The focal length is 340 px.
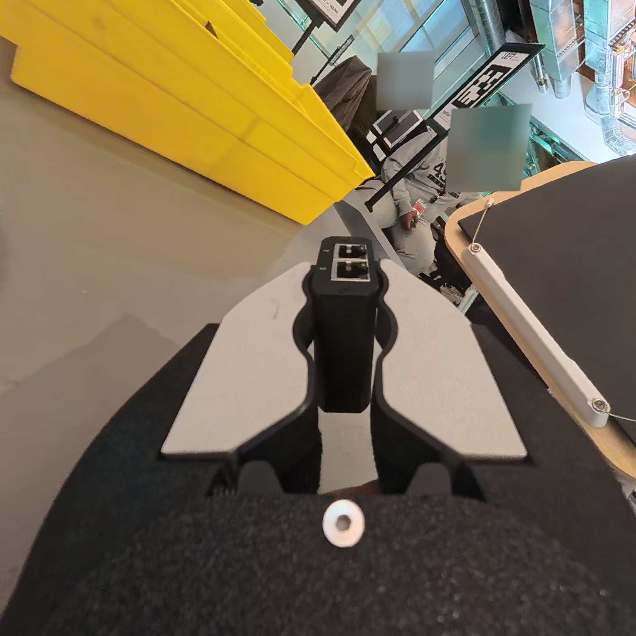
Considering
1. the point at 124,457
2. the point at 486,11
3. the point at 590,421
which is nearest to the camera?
the point at 124,457

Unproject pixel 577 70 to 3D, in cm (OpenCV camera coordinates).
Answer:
(378.3, -361.3, 424.4)

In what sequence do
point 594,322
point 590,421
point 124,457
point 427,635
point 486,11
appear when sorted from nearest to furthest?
1. point 427,635
2. point 124,457
3. point 590,421
4. point 594,322
5. point 486,11

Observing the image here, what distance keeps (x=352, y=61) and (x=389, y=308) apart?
10.835ft

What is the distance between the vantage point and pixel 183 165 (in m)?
0.292

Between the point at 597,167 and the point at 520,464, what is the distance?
511 millimetres

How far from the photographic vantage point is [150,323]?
186mm

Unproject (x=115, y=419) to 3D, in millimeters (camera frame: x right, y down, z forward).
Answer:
(-40, 20, 74)

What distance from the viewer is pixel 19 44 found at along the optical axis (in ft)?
0.648

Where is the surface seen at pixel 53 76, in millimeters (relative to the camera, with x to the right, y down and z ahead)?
(-165, -153, 215)

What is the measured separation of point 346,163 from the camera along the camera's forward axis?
0.331m

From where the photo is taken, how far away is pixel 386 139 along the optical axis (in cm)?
243.1

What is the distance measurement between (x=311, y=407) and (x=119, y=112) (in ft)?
0.902

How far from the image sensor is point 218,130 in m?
0.270

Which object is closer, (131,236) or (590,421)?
(131,236)

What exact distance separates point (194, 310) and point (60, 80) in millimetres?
171

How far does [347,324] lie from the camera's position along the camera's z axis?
0.354 ft

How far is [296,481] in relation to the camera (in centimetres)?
18.7

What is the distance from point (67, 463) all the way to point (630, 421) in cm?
37.8

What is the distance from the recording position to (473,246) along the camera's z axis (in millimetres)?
363

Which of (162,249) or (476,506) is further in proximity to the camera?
(162,249)

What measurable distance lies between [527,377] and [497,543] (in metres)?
0.040

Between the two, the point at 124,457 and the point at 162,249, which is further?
the point at 162,249
